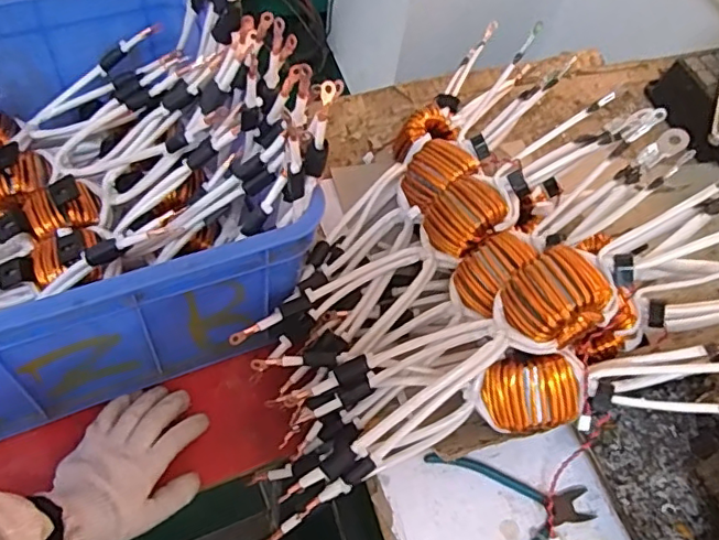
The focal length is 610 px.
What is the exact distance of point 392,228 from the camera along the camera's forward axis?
70.6 cm

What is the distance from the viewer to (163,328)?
60.3 centimetres

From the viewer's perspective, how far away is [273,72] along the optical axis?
0.576 metres

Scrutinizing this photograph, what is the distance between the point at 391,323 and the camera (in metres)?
0.609

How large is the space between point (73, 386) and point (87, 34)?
1.409ft

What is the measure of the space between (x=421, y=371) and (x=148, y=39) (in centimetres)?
53.2

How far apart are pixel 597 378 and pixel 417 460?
0.172m

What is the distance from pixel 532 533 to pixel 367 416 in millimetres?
179

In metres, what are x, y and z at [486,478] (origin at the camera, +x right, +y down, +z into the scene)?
(0.115, 0.190, 0.552)

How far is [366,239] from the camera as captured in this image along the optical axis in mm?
674

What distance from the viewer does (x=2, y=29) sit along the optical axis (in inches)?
27.31

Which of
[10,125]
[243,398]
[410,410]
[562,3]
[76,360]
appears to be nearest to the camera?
[410,410]

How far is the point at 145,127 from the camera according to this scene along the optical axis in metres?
0.680

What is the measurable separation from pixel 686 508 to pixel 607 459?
0.254ft

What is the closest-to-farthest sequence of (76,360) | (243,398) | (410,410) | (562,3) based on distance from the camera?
(410,410)
(76,360)
(243,398)
(562,3)

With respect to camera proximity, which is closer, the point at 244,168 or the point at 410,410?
the point at 410,410

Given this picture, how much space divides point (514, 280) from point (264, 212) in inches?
8.95

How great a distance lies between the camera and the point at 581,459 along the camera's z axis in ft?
1.886

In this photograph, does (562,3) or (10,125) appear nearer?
(10,125)

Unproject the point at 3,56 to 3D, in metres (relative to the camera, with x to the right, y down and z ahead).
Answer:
(-0.420, -0.251, 0.717)

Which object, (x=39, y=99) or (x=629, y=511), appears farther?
(x=39, y=99)

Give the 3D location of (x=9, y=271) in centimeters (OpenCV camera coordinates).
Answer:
(-34.5, 0.2, 58.9)

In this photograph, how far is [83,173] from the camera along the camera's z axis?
26.92 inches
